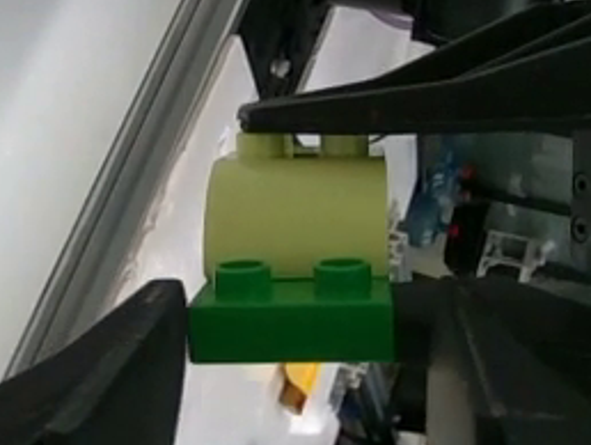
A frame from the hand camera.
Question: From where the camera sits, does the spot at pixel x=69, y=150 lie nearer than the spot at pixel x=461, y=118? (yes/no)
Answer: no

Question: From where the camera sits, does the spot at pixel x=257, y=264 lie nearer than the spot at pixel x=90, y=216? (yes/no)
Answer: yes

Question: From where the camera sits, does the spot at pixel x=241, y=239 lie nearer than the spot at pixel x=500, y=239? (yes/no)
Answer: yes

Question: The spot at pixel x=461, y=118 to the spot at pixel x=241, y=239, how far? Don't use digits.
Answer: four centimetres

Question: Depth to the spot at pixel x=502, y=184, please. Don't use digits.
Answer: four hundred sixty centimetres

